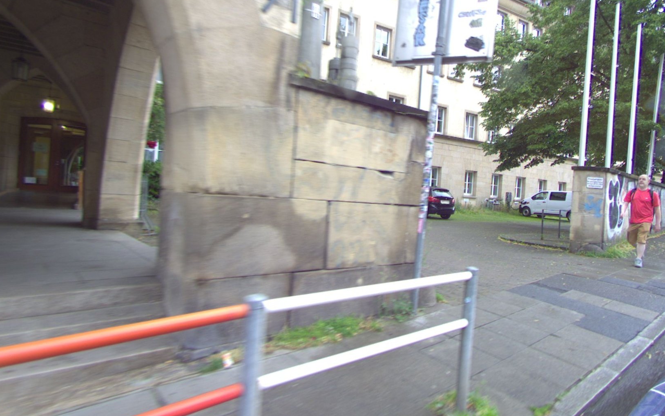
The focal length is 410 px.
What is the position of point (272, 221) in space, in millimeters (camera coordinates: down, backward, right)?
(108, -3342, -493)

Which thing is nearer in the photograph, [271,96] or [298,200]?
[271,96]

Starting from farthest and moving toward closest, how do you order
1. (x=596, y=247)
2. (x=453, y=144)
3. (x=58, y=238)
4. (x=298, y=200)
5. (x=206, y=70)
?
(x=453, y=144) > (x=596, y=247) > (x=58, y=238) > (x=298, y=200) > (x=206, y=70)

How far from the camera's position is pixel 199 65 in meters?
2.90

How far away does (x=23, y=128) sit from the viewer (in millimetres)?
14160

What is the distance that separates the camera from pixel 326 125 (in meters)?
3.66

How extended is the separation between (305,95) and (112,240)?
3682 millimetres

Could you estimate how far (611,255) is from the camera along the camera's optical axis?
28.0 ft

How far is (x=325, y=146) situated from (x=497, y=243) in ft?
26.0

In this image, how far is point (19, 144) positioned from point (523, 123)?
20073 millimetres

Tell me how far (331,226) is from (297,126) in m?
0.94

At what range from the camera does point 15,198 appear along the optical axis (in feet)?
36.0

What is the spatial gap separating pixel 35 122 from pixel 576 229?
17124mm

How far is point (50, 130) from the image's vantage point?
14.5 m

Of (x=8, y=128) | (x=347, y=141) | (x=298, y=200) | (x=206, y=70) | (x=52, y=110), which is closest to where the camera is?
(x=206, y=70)

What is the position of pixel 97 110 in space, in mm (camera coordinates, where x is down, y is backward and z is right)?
(-1573, -6820, -3957)

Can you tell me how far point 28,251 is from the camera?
14.5ft

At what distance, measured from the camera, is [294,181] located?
349 centimetres

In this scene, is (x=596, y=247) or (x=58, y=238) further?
(x=596, y=247)

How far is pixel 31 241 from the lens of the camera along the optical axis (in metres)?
4.92

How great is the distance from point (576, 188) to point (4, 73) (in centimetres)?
1367

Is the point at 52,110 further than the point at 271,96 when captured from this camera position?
Yes

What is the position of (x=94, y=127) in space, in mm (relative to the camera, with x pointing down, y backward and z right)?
(-1304, -6822, -4005)
